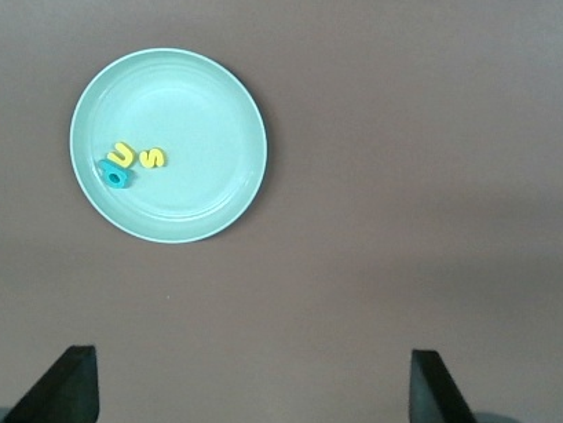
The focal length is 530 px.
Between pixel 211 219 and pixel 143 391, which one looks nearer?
pixel 211 219

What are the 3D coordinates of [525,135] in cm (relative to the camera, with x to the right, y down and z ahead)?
(25.6, -8.0, 54.7)

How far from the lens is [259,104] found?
1.793ft

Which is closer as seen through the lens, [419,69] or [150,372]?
[419,69]

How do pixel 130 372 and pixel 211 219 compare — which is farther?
pixel 130 372

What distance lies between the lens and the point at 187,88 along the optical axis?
539 mm

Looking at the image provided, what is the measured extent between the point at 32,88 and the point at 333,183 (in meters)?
0.331

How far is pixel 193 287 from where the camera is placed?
603mm

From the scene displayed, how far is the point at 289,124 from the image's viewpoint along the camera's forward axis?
55.1cm

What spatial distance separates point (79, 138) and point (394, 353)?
0.416 m

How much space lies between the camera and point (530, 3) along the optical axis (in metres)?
0.510

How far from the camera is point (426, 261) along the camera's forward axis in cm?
58.7

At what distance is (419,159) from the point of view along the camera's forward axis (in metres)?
0.557

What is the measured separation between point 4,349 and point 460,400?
633 mm

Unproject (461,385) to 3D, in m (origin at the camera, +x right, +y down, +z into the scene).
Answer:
(0.208, 0.199, 0.625)

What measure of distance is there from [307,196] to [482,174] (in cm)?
18.7

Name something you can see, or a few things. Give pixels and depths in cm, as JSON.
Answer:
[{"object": "green plate", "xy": [201, 104], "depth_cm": 54.3}]

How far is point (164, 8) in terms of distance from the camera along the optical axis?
0.523 metres
